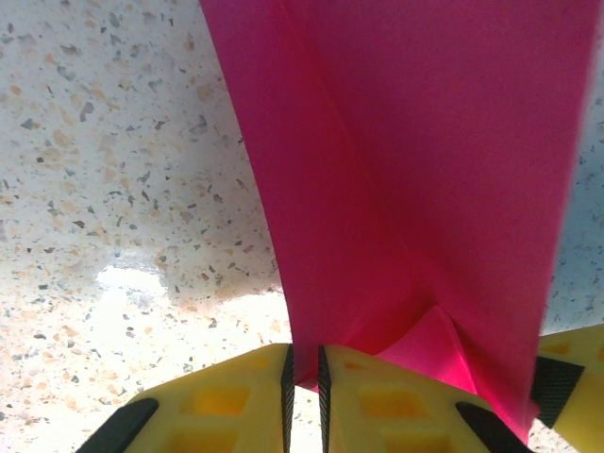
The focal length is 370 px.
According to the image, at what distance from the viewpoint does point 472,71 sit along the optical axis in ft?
0.339

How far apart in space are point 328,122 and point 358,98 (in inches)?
0.39

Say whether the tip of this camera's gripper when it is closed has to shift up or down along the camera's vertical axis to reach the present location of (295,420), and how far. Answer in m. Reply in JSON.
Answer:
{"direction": "down", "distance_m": 0.035}

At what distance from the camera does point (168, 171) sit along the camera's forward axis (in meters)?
0.098

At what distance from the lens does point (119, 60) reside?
8.8 cm

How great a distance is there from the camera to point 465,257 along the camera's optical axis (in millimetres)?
121

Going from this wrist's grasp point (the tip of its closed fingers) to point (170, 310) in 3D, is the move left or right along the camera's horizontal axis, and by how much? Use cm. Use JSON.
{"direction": "left", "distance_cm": 4.1}

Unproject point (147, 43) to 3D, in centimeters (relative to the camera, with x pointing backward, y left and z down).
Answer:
(-8.8, 3.7, -4.4)

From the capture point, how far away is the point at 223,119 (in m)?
0.096

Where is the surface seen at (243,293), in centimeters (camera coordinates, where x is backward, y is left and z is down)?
(-11.2, 1.8, 2.0)

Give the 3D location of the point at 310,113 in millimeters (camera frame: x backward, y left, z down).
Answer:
(-98, -2, -30)

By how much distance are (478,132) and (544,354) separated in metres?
0.065

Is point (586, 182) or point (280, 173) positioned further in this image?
point (586, 182)

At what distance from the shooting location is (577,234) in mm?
128

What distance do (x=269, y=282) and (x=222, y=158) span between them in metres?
0.040

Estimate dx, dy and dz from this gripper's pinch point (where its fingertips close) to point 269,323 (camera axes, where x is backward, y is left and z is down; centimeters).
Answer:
(-2.4, 1.2, -0.3)

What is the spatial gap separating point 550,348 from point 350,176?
7.4 centimetres

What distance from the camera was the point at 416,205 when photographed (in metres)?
0.113

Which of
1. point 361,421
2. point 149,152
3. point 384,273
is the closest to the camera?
point 361,421

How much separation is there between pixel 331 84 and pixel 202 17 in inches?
1.41

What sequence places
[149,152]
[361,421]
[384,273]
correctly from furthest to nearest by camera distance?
[384,273]
[149,152]
[361,421]

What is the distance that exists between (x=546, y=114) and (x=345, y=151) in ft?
0.215

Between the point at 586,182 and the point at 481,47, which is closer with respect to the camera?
the point at 481,47

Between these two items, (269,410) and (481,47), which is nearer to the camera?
(269,410)

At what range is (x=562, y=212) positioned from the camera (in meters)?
0.124

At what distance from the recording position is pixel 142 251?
0.338 ft

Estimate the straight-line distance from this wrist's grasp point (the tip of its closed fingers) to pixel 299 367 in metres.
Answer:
0.010
